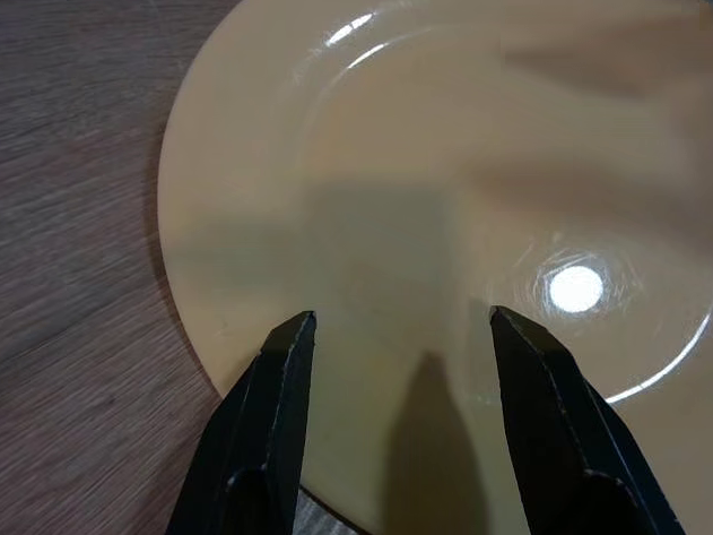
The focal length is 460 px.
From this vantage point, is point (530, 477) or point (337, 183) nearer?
point (530, 477)

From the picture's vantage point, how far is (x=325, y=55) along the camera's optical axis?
0.476 feet

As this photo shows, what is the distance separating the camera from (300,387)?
0.090 meters

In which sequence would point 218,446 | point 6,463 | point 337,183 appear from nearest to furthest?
point 218,446
point 6,463
point 337,183

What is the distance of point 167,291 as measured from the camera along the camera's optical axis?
117 millimetres

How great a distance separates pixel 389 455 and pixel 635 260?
0.285ft

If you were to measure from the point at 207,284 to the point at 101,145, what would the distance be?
60 millimetres

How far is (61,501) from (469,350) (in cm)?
9.5

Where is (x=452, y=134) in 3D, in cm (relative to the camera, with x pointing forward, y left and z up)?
(14.1, -3.0, 4.1)

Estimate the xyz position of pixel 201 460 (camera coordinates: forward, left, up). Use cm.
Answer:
(6.7, 2.2, -2.8)

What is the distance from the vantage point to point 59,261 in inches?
4.62

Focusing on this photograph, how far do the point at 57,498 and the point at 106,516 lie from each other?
1.1cm

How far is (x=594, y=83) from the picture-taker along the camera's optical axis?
0.494ft

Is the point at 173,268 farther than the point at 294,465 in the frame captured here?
Yes

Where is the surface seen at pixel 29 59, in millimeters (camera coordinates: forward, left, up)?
(137, 97, 61)

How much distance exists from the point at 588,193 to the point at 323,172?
7.8 cm

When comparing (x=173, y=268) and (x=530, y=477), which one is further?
(x=173, y=268)

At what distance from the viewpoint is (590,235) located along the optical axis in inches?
5.13

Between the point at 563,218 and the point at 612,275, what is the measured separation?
0.067ft

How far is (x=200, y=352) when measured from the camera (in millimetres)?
104

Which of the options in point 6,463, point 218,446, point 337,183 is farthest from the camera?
point 337,183

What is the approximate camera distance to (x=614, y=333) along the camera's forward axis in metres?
0.120

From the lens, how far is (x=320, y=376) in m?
0.107
